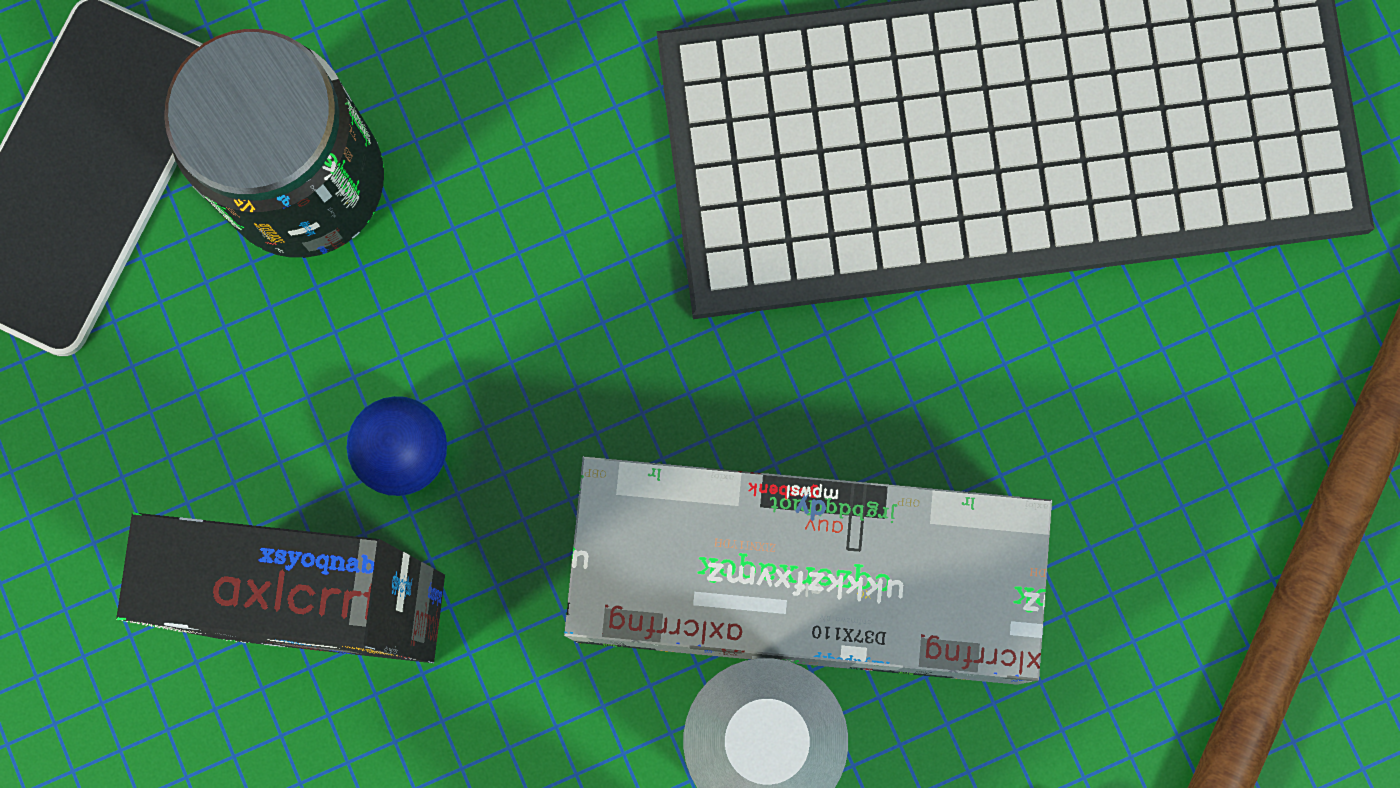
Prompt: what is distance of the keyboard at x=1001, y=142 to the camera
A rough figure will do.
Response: Depth: 99 centimetres.

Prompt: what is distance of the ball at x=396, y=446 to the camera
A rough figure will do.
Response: Depth: 95 centimetres.

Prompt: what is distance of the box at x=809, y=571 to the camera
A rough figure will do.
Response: Depth: 91 centimetres.

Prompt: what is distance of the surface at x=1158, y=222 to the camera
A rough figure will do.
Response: Depth: 99 centimetres.

